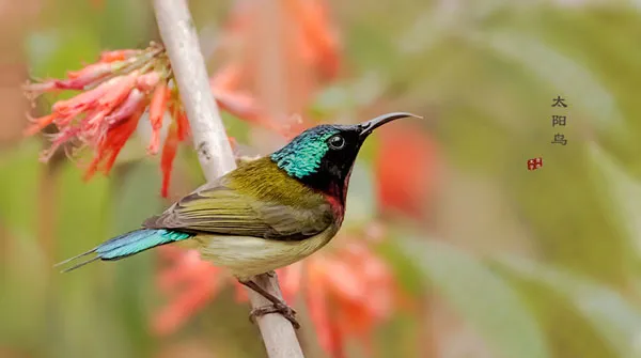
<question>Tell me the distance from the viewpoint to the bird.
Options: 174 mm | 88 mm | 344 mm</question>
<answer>344 mm</answer>
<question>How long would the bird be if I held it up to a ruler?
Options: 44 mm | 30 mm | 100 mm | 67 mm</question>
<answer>100 mm</answer>
